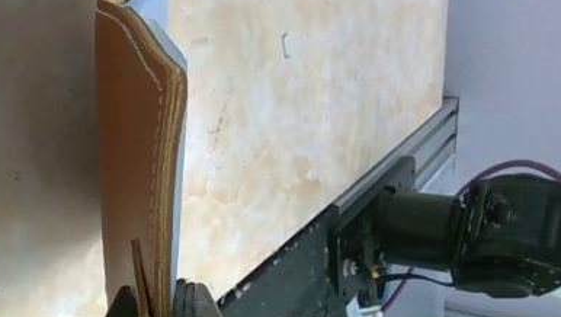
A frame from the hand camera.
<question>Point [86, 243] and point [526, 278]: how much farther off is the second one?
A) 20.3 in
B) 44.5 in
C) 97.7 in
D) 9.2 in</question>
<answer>D</answer>
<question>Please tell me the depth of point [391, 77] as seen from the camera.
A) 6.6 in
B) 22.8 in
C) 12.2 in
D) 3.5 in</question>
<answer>B</answer>
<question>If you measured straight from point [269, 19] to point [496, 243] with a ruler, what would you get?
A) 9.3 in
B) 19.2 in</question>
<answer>A</answer>
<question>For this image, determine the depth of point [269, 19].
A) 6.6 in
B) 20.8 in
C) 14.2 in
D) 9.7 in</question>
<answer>C</answer>
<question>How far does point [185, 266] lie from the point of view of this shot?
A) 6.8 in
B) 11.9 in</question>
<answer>B</answer>
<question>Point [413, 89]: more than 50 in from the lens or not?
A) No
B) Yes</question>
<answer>A</answer>
